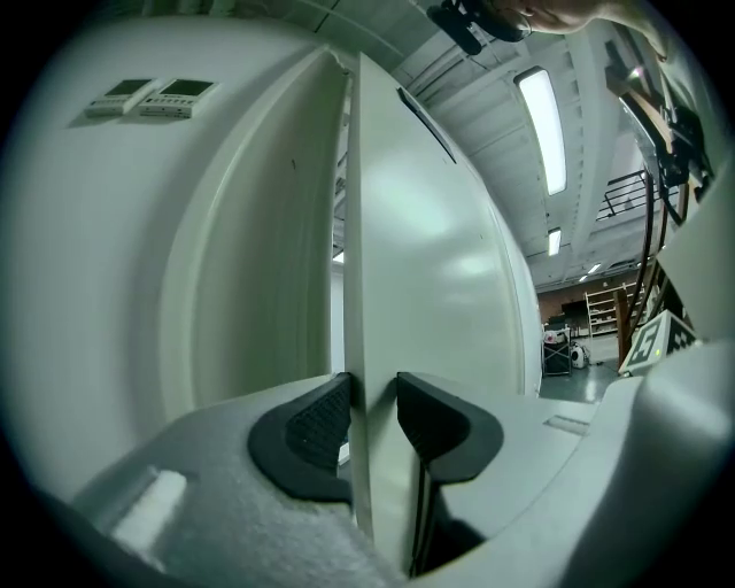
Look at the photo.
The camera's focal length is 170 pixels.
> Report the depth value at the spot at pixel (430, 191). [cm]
20.5 centimeters
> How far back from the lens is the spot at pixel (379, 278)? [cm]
12.2 centimeters
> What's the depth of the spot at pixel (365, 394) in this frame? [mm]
101 millimeters
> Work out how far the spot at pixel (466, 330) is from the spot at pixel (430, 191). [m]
0.184 meters
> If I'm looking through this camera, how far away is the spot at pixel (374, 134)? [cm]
15.4 centimeters
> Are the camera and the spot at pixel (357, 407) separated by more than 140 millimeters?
No
